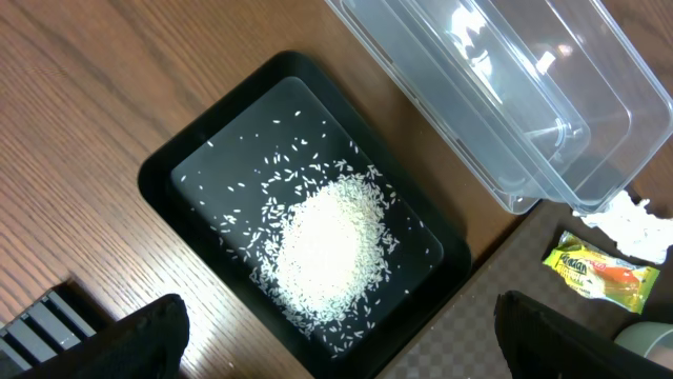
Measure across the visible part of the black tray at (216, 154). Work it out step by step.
Actual span: about 29.1 cm
Opposite edges: (209, 109), (418, 330)
Span in pixels = sqrt((418 - 209)^2 + (330 - 109)^2) = 304 px
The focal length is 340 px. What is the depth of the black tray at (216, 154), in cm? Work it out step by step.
Distance = focal length * actual span / span in pixels = 340 * 29.1 / 304 = 32.5 cm
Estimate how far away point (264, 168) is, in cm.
33.3
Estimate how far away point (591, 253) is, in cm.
37.8
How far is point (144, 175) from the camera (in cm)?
30.5
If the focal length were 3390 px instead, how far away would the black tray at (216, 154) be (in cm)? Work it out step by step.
Distance = focal length * actual span / span in pixels = 3390 * 29.1 / 304 = 324.5 cm
